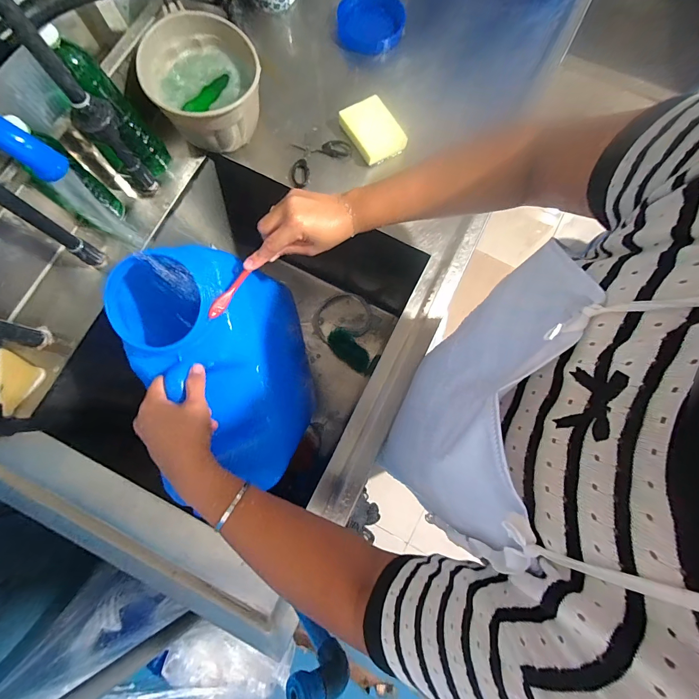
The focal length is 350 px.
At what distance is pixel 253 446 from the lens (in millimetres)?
436

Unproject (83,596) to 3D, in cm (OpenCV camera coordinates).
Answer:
(-42.9, 39.9, 56.0)

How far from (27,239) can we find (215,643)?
0.693 m

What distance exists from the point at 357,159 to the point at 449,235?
0.209 meters

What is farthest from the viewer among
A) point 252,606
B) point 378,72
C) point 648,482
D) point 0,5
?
point 378,72

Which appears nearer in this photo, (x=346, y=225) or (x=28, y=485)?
(x=346, y=225)

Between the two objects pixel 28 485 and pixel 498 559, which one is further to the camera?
pixel 28 485

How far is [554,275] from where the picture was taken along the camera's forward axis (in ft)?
0.862

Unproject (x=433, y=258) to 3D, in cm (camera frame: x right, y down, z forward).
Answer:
(14.0, -15.2, 57.7)

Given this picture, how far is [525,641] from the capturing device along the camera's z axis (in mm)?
188

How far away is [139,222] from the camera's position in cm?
60.6

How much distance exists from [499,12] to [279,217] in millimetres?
675

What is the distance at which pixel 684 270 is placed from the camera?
18.9 centimetres

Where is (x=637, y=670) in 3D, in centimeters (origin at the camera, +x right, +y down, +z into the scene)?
(12.0, 13.3, 14.4)

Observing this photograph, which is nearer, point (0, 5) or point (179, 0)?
point (0, 5)

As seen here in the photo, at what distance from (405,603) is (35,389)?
0.579 m

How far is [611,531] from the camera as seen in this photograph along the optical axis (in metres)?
0.171

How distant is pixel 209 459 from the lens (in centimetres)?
35.3

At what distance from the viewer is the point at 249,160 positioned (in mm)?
628

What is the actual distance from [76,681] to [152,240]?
24.46 inches

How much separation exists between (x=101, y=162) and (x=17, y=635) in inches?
28.50

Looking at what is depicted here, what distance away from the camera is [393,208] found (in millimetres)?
413

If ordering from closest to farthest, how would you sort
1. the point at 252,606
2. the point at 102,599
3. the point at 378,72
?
1. the point at 252,606
2. the point at 102,599
3. the point at 378,72
